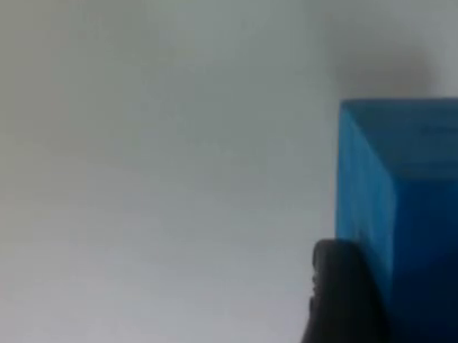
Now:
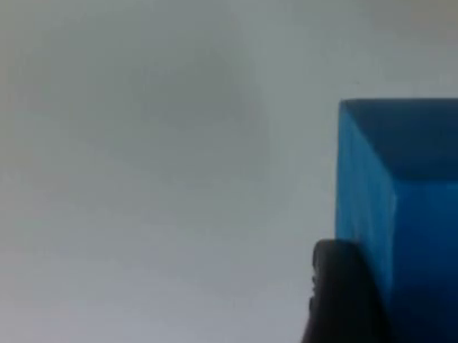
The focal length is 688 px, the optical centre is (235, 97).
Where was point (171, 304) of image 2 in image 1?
[188, 241]
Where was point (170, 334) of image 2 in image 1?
[191, 281]
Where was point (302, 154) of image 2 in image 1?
[361, 5]
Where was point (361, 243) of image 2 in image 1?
on the gripper
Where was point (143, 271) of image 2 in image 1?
[141, 201]
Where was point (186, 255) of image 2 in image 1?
[200, 173]
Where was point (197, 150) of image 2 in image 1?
[198, 16]
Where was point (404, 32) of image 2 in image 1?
out of view
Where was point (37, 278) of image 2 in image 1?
out of view
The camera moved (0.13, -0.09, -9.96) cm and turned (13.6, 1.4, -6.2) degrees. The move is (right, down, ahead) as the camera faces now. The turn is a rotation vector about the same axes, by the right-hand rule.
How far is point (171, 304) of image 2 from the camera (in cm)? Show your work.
In image 1: (188, 241)
Lens distortion: small
With the camera's turn undone = (188, 241) rotated by (-13.6, -1.4, 6.2) degrees = (140, 417)
Parallax in y = 417 - 304 = 113 px
Pixels from centre = 417 - 97 = 320 px
Depth = (focal length · move down - pixels from centre · move ahead) / parallax = (688 · (-0.09) - 320 · (-9.96)) / 113 = (-61.92 - (-3187.2)) / 113 = 3125.28 / 113 = 27.7 cm
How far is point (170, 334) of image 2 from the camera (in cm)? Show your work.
In image 1: (191, 281)
Lens distortion: small
With the camera's turn undone = (191, 281) rotated by (-13.6, -1.4, 6.2) degrees = (138, 464)
Parallax in y = 464 - 334 = 130 px
Pixels from centre = 464 - 97 = 367 px
Depth = (focal length · move down - pixels from centre · move ahead) / parallax = (688 · (-0.09) - 367 · (-9.96)) / 130 = (-61.92 - (-3655.32)) / 130 = 3593.4 / 130 = 27.6 cm
